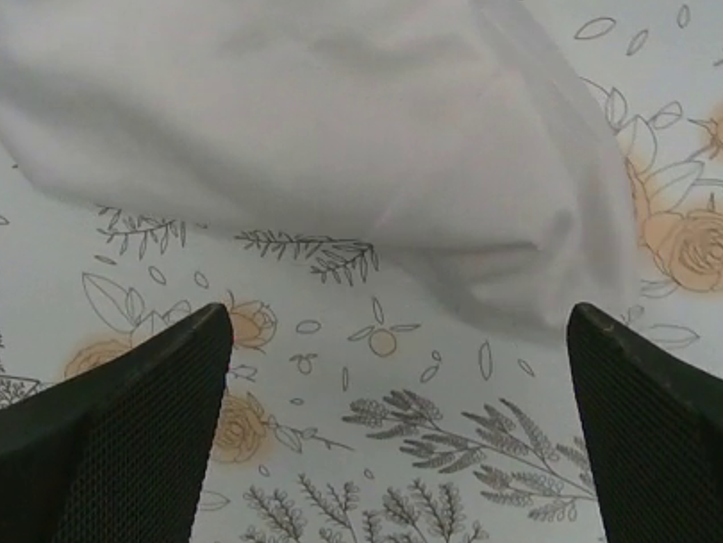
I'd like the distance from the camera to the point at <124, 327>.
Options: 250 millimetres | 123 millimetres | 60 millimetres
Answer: 250 millimetres
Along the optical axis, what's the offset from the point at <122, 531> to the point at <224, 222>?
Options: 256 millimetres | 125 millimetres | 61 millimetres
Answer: 125 millimetres
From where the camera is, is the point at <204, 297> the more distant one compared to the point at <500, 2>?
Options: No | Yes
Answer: Yes
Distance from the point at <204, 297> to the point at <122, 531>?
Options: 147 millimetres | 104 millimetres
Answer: 147 millimetres
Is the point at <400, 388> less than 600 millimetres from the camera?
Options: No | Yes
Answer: Yes
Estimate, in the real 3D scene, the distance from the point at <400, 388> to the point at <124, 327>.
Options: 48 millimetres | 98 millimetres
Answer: 98 millimetres
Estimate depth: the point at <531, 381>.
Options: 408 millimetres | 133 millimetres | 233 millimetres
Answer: 233 millimetres
